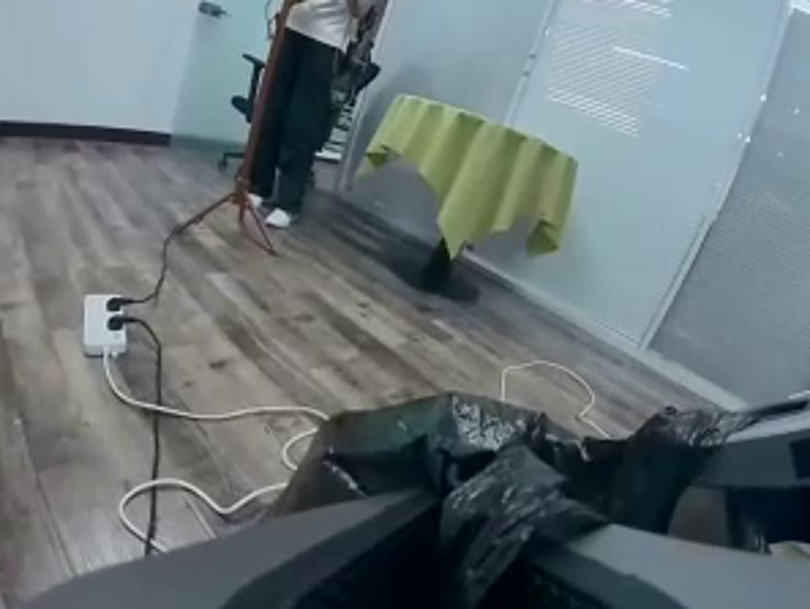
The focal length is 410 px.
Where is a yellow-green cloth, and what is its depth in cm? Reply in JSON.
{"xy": [481, 162], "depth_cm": 135.4}
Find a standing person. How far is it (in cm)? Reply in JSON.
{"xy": [317, 53], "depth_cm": 167.6}
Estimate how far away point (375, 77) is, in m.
2.41
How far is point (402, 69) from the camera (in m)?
2.48
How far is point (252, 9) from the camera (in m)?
2.47
